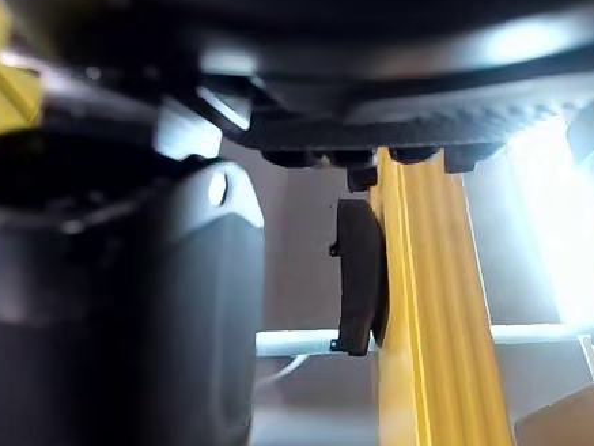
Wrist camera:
From where the picture was taken, the point at 417,44 is about 2.0 inches away.
The point at 283,378 sits deeper in the scene than the point at 8,246, by 38.0 inches.
A string stretched from the point at 283,378 to the point at 456,395 would measure 34.9 inches.
